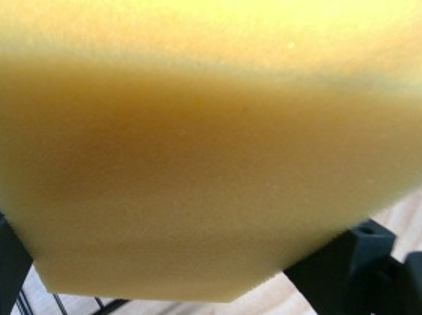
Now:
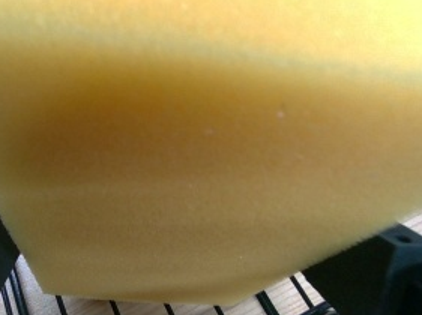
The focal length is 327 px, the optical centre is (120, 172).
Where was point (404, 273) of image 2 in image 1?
on the gripper
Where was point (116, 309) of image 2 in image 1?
hidden
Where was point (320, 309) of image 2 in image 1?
hidden
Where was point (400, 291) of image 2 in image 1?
on the gripper
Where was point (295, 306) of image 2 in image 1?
hidden
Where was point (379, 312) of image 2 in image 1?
on the gripper
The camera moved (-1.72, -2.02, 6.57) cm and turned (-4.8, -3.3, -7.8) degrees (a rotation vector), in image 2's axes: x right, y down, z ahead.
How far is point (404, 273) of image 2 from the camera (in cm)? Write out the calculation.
In image 1: it moves with the camera, so can't triangulate
Depth by eye ≈ 6.7 cm
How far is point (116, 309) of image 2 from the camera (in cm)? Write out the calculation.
In image 1: hidden, so can't triangulate
Depth by eye ≈ 15.0 cm
